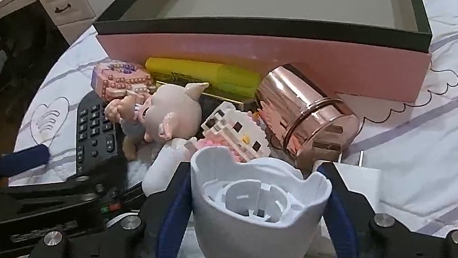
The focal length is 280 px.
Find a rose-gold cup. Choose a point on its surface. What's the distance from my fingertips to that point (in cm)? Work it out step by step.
Where the fingertips would meet: at (257, 176), depth ≈ 12.9 cm
Rose-gold cup: at (313, 125), depth ≈ 14.0 cm
Forward = object depth − fingertip depth = 14.0 − 12.9 = 1.1 cm
Right of the fingertips ≈ 2.9 cm
Down from the fingertips ≈ -2.3 cm
Distance = √(forward² + right² + down²) = √(1.1² + 2.9² + (-2.3)²) = 3.9 cm
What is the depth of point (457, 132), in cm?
15.4
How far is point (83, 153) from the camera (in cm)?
18.5
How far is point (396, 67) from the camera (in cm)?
16.0
